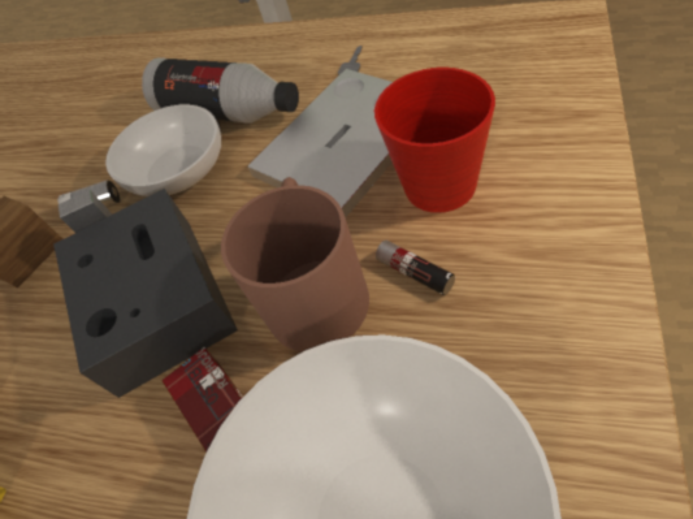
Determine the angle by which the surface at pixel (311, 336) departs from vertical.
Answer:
~0°
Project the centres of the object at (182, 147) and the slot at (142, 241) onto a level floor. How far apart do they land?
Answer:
~13 cm
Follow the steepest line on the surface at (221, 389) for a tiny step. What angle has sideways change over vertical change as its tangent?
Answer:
~89°
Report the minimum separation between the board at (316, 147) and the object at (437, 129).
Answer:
~2 cm
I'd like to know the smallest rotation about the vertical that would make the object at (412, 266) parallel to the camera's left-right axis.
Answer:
~39°
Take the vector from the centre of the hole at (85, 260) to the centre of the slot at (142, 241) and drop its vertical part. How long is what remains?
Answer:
~5 cm
